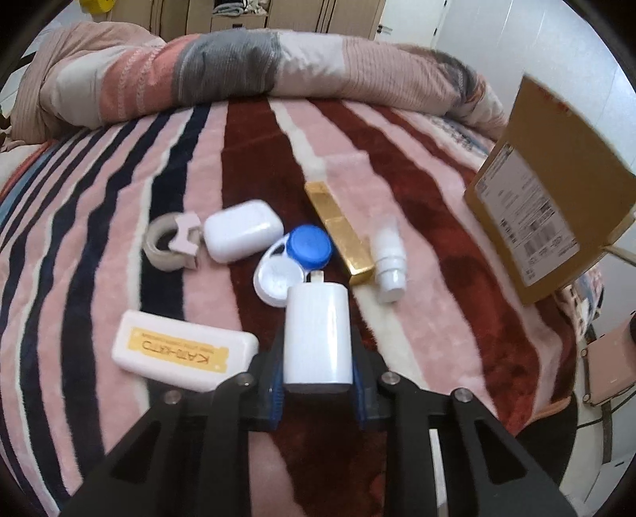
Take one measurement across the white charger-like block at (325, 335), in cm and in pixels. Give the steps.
True span ≈ 2.8 cm
Edges: (284, 335), (350, 335)
Span in pixels = 350 − 284 = 66 px
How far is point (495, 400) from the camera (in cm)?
12.6
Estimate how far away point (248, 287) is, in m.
0.146
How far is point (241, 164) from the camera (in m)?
0.210
